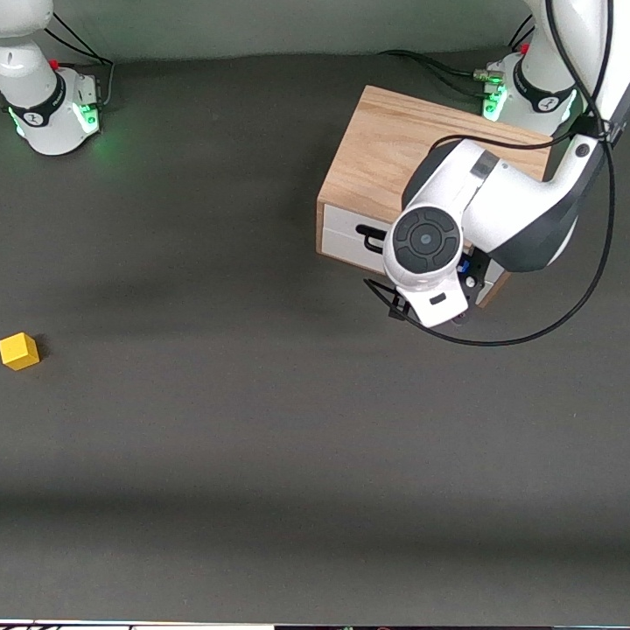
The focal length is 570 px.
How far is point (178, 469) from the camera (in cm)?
102.0
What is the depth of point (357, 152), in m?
0.98
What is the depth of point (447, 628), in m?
0.92
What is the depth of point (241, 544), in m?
0.97
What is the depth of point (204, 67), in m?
1.33
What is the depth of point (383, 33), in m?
1.30
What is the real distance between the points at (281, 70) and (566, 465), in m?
1.01
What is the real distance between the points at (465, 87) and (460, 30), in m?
0.13
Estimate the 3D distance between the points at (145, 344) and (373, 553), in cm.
55.9
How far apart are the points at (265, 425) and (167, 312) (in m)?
0.30
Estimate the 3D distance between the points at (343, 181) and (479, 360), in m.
0.42
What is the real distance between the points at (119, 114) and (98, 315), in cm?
48.7
